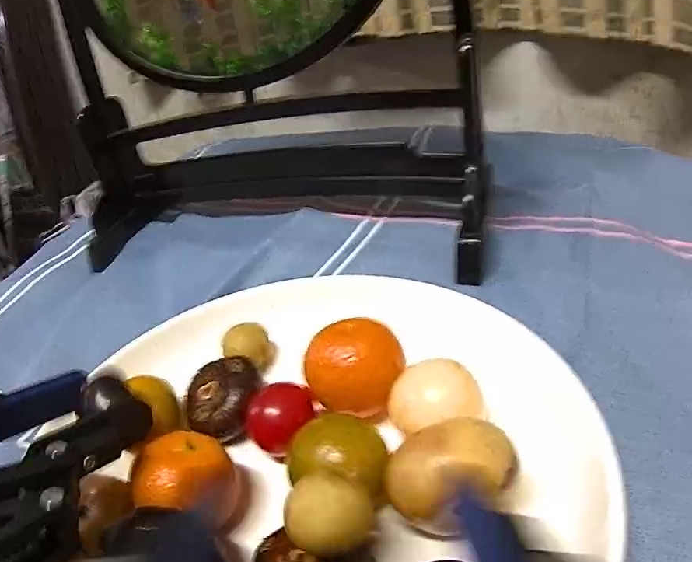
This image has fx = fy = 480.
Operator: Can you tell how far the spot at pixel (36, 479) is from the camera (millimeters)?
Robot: About 106 millimeters.
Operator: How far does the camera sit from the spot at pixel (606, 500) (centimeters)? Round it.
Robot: About 12 centimeters.
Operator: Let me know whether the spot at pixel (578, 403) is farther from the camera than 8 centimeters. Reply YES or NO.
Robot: YES
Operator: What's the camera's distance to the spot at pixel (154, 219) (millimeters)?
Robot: I'd say 460 millimeters.
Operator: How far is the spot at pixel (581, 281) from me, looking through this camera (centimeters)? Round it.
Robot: I'd estimate 26 centimeters.
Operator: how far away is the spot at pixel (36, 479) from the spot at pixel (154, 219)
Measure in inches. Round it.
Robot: That's roughly 15 inches.
